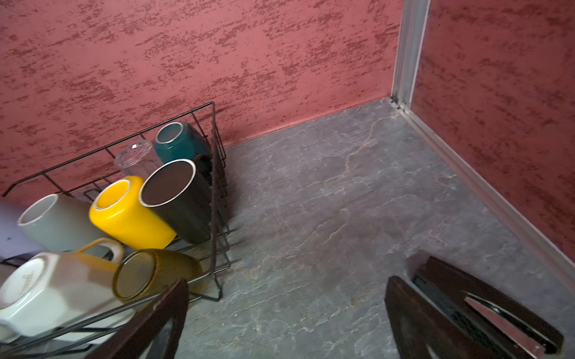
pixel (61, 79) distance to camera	16 in
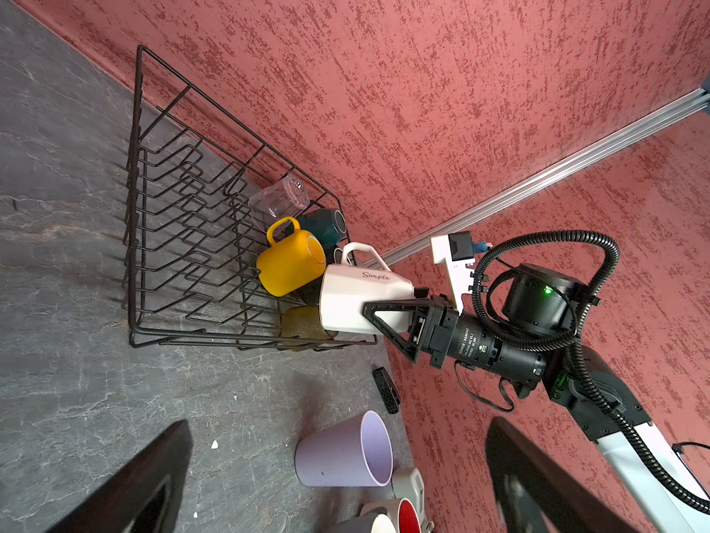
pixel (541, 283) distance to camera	13 in
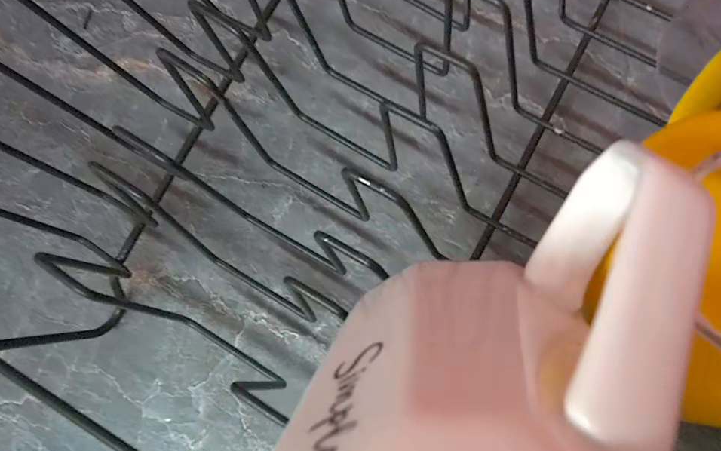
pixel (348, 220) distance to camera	10 in
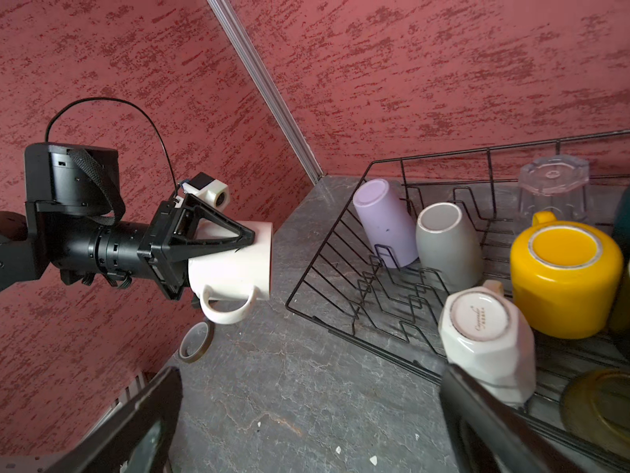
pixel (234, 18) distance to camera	25 in
